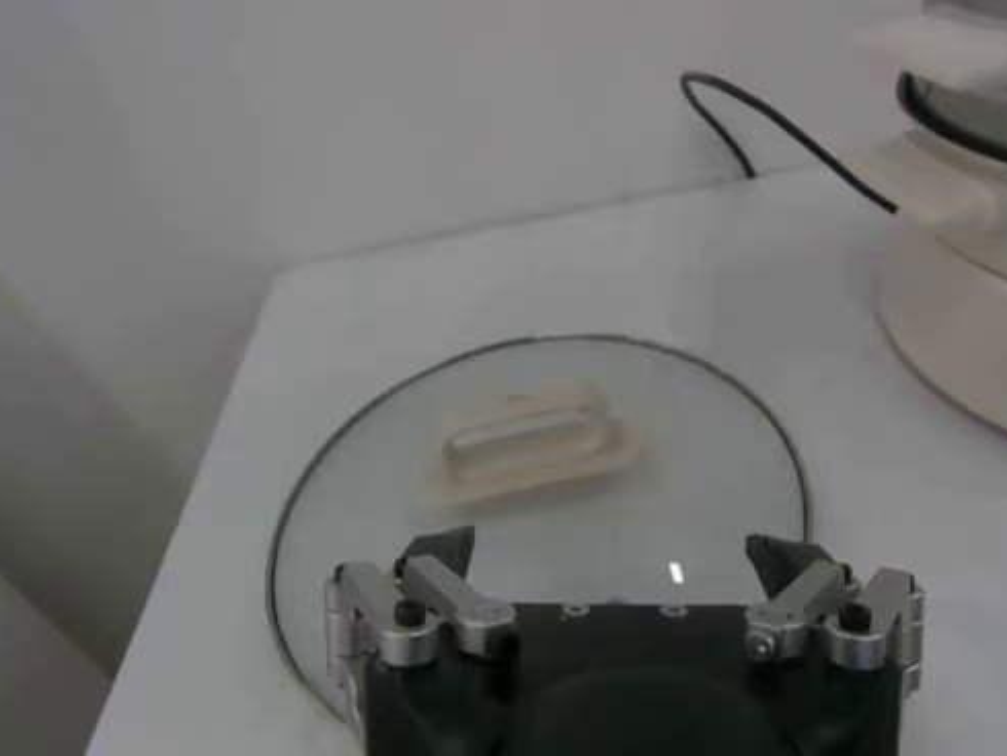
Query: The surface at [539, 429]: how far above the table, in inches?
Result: 2.2in
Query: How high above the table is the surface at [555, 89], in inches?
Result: 4.3in
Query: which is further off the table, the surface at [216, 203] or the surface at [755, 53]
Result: the surface at [755, 53]
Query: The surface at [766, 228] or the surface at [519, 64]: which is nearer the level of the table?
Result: the surface at [766, 228]
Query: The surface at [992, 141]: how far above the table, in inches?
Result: 5.7in
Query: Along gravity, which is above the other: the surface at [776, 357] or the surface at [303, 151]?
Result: the surface at [303, 151]
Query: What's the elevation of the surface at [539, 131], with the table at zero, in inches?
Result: 3.0in
